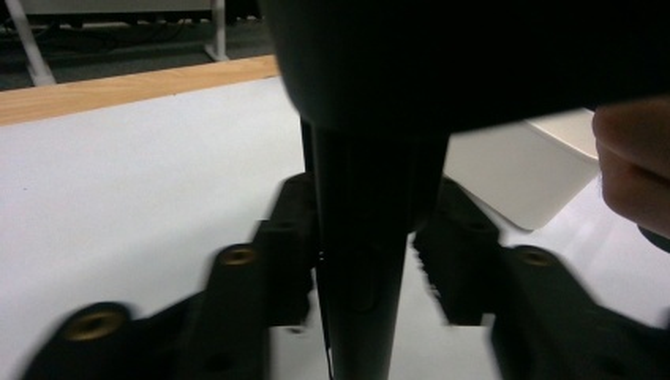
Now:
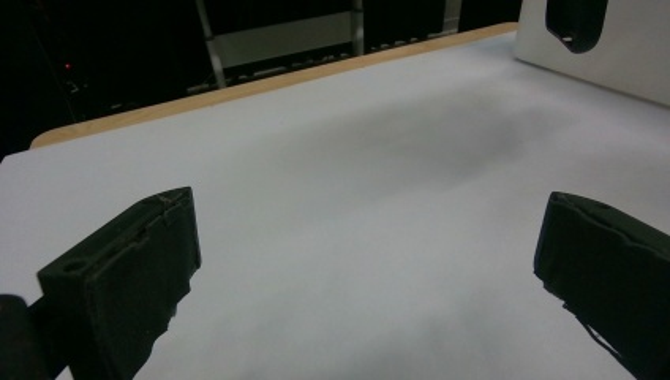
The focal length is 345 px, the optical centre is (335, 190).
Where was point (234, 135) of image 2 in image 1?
out of view
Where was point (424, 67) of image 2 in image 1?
[249, 103]
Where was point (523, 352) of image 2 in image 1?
out of view
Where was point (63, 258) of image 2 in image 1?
on the gripper
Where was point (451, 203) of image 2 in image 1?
hidden
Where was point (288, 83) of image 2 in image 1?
[72, 99]
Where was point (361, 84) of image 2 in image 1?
[164, 124]
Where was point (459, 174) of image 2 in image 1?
hidden
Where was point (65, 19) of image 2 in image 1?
out of view
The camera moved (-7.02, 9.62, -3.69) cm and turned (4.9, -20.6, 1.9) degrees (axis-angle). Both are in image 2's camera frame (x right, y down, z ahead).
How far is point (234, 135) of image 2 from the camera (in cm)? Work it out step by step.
Same point in image 1: out of view, so can't triangulate
Depth ~ 33.2 cm
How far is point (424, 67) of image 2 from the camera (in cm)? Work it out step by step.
Same point in image 1: (249, 103)
Lens distortion: small
Corrected for the turn = (249, 103) rotated by (-4.9, 20.6, -1.9) degrees = (373, 137)
Parallax in y = 137 - 67 = 70 px
Pixels from centre = 137 - 190 = -53 px
Depth = (focal length * move down - pixels from centre * move ahead) / parallax = (345 * 9.62 - (-53) * (-3.69)) / 70 = (3318.9 - 195.57) / 70 = 3123.33 / 70 = 44.6 cm
